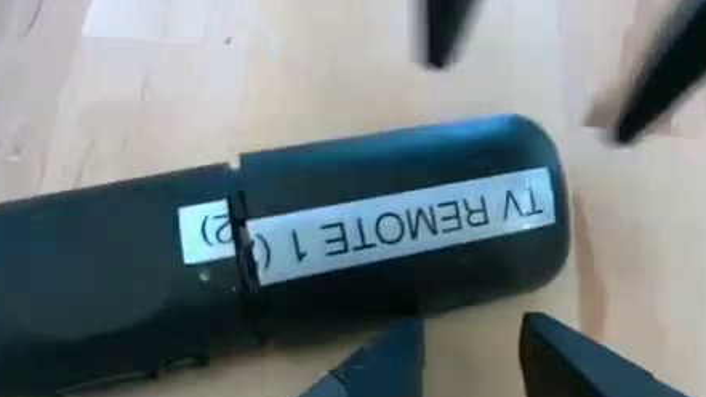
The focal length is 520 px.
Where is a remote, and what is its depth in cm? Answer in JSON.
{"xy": [237, 272], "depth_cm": 9.5}
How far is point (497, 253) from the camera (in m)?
0.105
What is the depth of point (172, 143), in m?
0.128
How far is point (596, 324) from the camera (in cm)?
12.4
